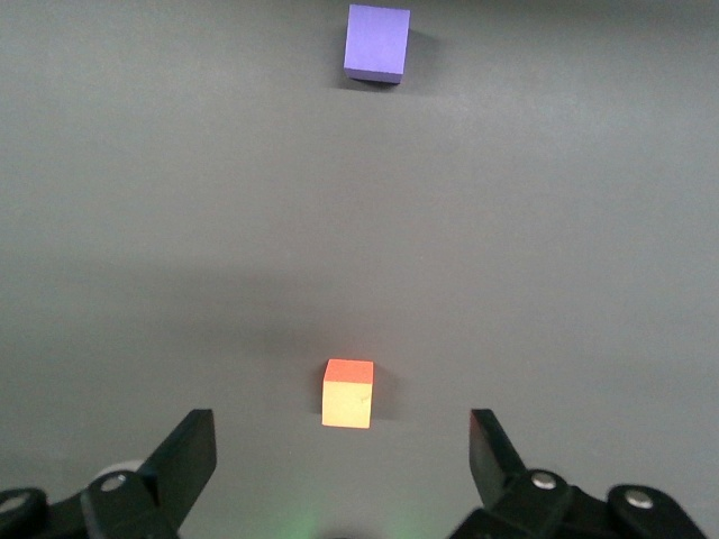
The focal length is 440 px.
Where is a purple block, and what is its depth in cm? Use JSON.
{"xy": [378, 30], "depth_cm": 43.8}
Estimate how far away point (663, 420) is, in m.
0.59
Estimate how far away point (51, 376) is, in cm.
61.3
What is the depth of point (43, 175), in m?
0.54
